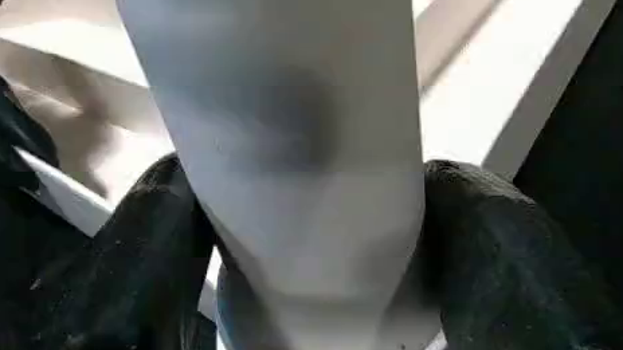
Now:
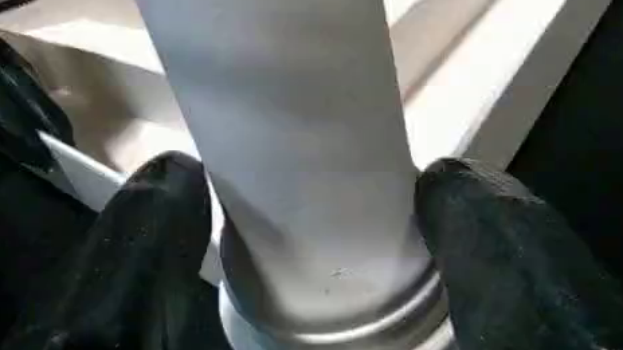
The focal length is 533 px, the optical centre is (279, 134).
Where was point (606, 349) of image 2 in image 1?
on the gripper
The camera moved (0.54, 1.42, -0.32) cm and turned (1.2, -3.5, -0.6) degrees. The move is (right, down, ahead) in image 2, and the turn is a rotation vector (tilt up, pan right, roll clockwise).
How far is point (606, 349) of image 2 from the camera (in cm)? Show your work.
In image 1: it moves with the camera, so can't triangulate
Depth ~ 6.0 cm
